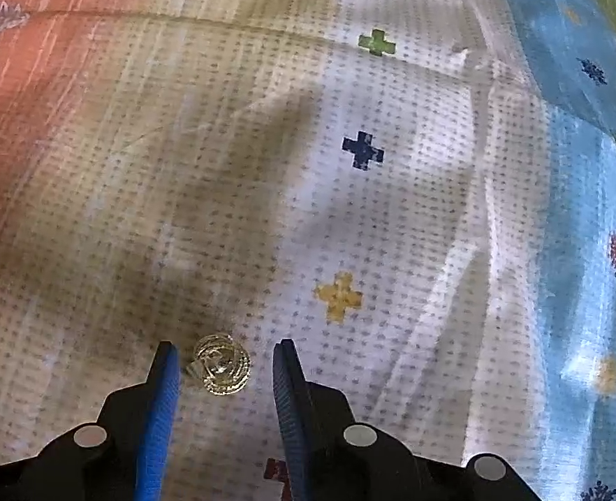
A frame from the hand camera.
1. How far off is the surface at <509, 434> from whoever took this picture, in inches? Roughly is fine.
About 5 in from the camera.
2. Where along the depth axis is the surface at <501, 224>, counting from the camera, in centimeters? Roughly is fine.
Close to 16 cm.
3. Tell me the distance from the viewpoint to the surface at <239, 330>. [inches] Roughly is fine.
5 in or so.
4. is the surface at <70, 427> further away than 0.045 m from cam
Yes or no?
Yes
